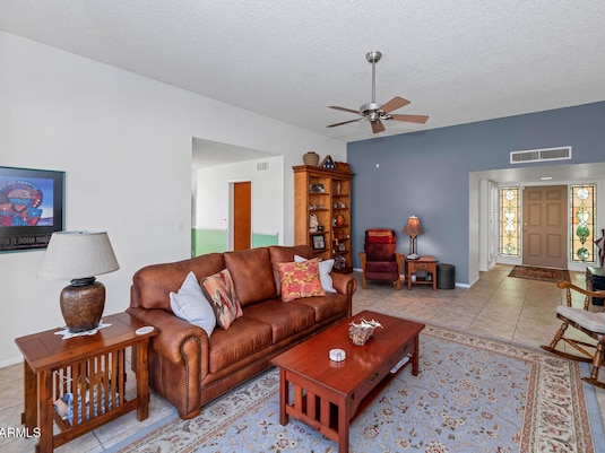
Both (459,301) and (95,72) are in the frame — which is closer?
(95,72)

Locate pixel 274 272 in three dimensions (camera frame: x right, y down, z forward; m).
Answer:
(-0.29, 0.50, 3.36)

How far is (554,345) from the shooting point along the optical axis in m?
2.72

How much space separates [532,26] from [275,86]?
264 centimetres

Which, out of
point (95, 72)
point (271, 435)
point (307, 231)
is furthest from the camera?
point (307, 231)

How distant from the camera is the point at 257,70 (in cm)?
343

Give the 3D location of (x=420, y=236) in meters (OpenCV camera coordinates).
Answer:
(2.28, 0.19, 5.81)

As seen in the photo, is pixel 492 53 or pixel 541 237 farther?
pixel 541 237

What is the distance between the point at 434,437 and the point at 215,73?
3899 millimetres

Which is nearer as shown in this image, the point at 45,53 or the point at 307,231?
the point at 45,53

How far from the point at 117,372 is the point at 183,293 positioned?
0.61 m

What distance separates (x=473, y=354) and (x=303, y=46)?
3294 mm

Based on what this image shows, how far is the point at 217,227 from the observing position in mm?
7118

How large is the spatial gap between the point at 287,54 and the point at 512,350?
3.61m

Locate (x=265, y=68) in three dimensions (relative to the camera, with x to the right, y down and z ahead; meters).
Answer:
(-0.39, -1.70, 3.37)

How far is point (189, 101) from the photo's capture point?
4.16m

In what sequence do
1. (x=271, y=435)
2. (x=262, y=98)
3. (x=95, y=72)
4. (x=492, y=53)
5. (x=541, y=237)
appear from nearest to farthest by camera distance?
(x=271, y=435) → (x=492, y=53) → (x=95, y=72) → (x=262, y=98) → (x=541, y=237)

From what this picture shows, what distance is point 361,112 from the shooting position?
303 cm

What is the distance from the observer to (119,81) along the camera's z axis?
11.7ft

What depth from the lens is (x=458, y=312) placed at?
3.99 m

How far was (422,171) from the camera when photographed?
5.68 m

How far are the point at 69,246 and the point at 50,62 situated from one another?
228 cm

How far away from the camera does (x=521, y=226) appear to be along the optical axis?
23.7ft
